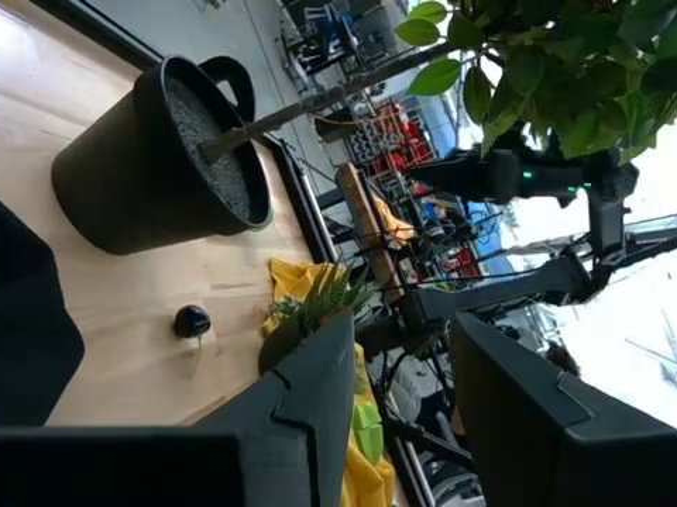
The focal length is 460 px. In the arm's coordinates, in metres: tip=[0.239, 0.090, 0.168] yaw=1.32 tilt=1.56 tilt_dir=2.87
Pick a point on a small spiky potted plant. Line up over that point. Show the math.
Small spiky potted plant: at (334, 296)
Where the gripper would land: left of the image
Gap right in the image: about 0.109 m
Gap up in the image: about 0.301 m
Image right, in the arm's axes = (cos(yaw), sin(yaw)) = (cos(1.32), sin(1.32)) = (0.248, 0.969)
Image up, in the arm's axes = (-sin(yaw), cos(yaw)) = (-0.969, 0.248)
Move = gap right * image right + gap up * image up = 0.109 * (0.248, 0.969) + 0.301 * (-0.969, 0.248) = (-0.265, 0.180) m
Target = tip + move = (0.239, 0.090) + (-0.265, 0.180) = (-0.026, 0.270) m
Length of the move = sqrt((-0.265)^2 + 0.180^2) = 0.320 m
Lined up before moving (within 0.02 m)? 0.320 >= 0.02, so no
